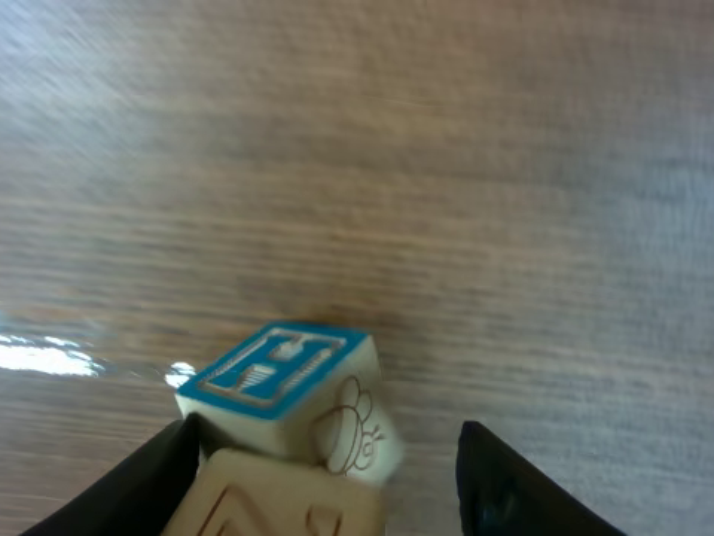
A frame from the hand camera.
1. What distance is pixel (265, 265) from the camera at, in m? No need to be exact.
Estimated at 0.11 m.
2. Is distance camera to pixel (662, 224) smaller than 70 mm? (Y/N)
N.
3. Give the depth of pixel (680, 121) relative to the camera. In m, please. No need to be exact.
Around 0.10 m.
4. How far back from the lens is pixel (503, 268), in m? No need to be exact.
That's 0.11 m.
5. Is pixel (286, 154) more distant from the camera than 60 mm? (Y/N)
Y.
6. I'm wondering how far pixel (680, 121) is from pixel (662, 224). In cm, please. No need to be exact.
Close to 2 cm.
